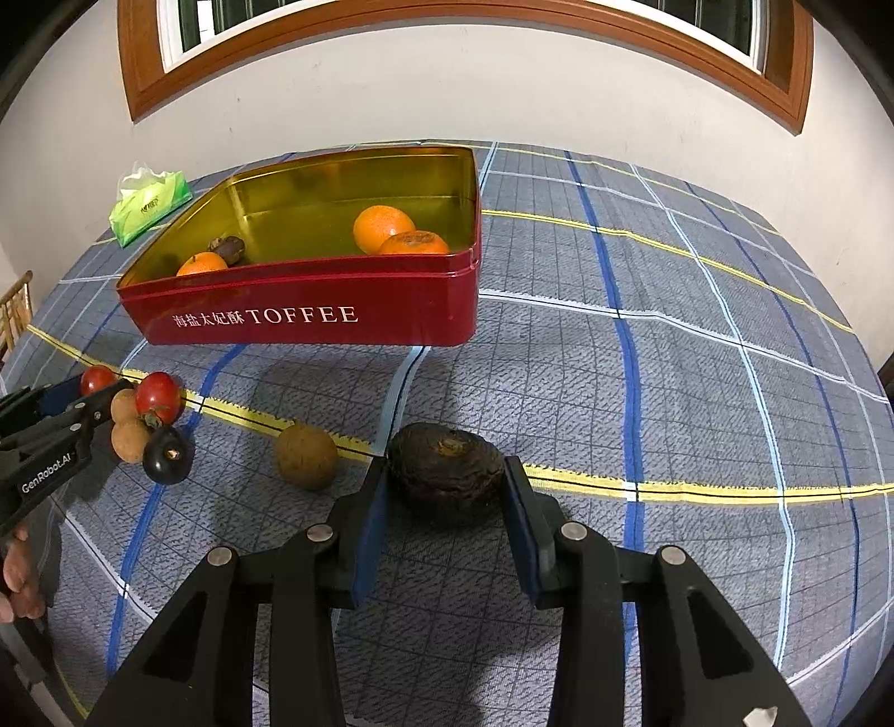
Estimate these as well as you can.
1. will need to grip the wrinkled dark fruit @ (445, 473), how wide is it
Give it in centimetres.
Just about 3.6 centimetres.
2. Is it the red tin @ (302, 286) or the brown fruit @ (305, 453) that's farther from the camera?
the red tin
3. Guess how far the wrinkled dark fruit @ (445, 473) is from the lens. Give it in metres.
Roughly 0.102 metres.
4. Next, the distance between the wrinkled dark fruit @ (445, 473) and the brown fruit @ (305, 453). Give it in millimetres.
I get 51 millimetres.
